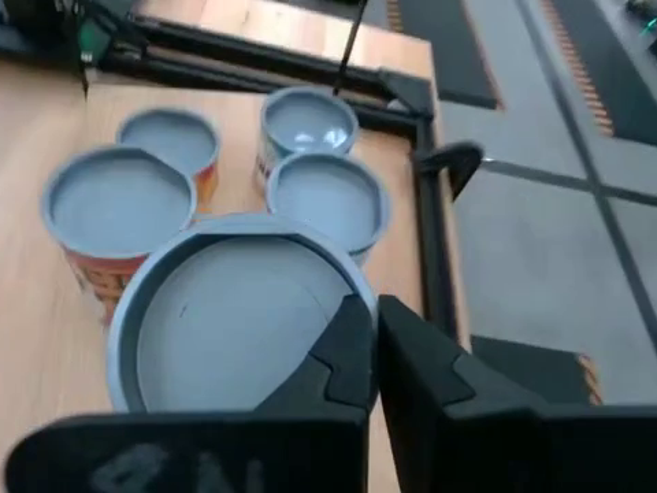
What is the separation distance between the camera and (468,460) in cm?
5.2

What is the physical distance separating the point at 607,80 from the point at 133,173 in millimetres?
2689

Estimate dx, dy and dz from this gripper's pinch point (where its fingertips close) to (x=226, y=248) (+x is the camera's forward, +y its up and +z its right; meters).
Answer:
(0.005, 0.018, -0.037)

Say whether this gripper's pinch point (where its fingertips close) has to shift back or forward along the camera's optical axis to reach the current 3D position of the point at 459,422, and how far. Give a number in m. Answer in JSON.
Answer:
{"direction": "back", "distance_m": 0.055}

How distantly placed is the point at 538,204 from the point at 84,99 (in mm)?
1570

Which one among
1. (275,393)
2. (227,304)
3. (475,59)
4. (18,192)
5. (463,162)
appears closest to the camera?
(275,393)

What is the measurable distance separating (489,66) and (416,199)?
1.981m

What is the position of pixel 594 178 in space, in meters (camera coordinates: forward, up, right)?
(1.772, 0.274, 1.076)

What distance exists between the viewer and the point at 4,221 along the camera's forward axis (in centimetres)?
31.2

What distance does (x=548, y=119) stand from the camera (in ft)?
6.368

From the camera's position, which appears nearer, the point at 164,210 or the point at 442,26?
the point at 164,210

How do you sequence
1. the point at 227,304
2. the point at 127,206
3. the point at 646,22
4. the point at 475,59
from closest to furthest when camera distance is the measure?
the point at 227,304
the point at 127,206
the point at 475,59
the point at 646,22

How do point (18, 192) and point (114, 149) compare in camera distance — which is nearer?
point (114, 149)

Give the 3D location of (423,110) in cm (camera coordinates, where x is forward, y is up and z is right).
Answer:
(44.4, 13.7, 9.6)

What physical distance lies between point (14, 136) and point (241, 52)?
21.4 centimetres

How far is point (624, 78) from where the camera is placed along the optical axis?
7.585 ft

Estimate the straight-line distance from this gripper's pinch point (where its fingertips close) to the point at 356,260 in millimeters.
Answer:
107

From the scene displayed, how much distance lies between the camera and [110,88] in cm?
34.1

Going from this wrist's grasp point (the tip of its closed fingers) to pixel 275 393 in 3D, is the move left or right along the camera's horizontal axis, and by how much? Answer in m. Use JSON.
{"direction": "left", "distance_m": 0.018}

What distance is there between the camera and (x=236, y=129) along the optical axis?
13.58 inches

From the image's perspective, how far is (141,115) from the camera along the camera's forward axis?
28.7 centimetres

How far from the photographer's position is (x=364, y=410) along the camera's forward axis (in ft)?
0.183

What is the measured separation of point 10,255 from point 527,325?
1.313 metres

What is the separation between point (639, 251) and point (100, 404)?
185.7 cm

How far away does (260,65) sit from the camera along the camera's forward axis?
0.445 meters

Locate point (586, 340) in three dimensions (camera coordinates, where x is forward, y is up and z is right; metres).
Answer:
(1.326, -0.283, 0.780)

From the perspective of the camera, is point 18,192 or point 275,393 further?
point 18,192
